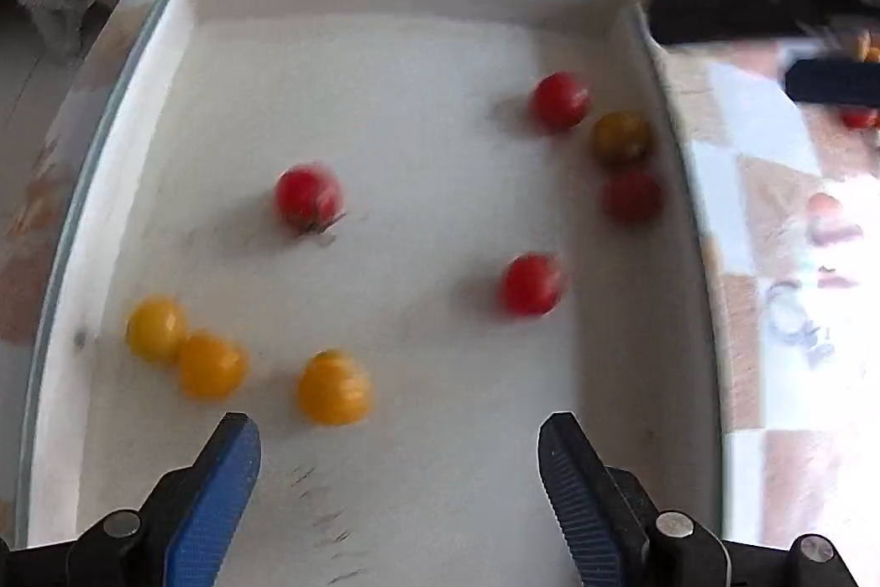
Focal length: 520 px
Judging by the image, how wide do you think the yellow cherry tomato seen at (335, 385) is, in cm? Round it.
2 centimeters
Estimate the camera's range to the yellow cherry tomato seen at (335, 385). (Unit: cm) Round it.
15 centimeters
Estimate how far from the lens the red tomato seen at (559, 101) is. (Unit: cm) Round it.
18 centimeters
